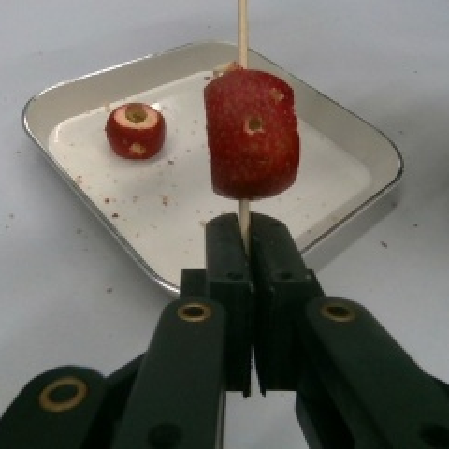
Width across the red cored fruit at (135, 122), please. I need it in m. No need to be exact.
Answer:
~0.03 m
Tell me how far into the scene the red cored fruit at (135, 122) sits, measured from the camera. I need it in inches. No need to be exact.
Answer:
~8 in
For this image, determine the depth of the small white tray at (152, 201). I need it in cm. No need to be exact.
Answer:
~19 cm
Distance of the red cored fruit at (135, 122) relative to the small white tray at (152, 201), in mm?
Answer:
~43 mm
